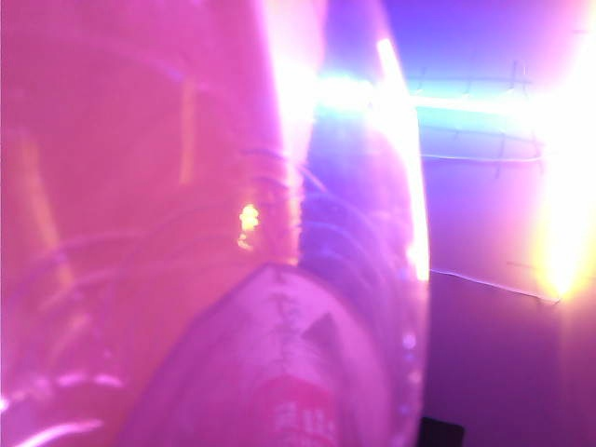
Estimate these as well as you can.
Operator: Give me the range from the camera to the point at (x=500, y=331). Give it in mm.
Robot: Depth: 1554 mm.
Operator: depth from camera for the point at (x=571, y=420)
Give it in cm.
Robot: It's about 149.0 cm away.
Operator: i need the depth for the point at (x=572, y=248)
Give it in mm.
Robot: Roughly 1464 mm from the viewpoint.
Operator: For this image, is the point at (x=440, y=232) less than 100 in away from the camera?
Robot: Yep.
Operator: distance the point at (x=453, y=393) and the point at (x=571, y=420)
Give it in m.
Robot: About 0.401 m.
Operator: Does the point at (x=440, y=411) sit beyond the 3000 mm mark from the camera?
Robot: Nope.
